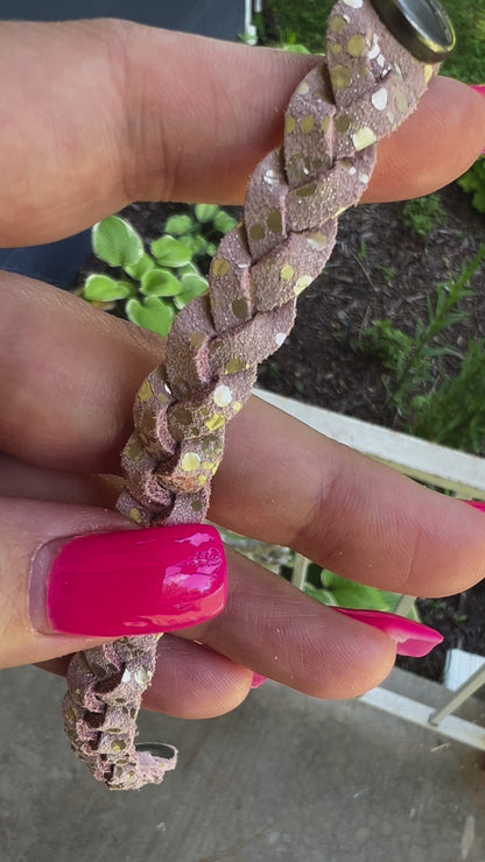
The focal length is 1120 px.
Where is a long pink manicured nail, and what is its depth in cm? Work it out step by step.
Location: (129, 580)
Edges: (29, 596), (225, 569)
Span in pixels = sqrt((225 - 29)^2 + (596 - 569)^2) = 198 px
Actual span ≈ 2.0 cm
Distance from the camera = focal length * actual span / span in pixels = 1120 * 2.0 / 198 = 11.3 cm
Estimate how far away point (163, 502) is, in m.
0.121
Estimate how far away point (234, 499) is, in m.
0.137
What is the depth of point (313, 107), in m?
0.108
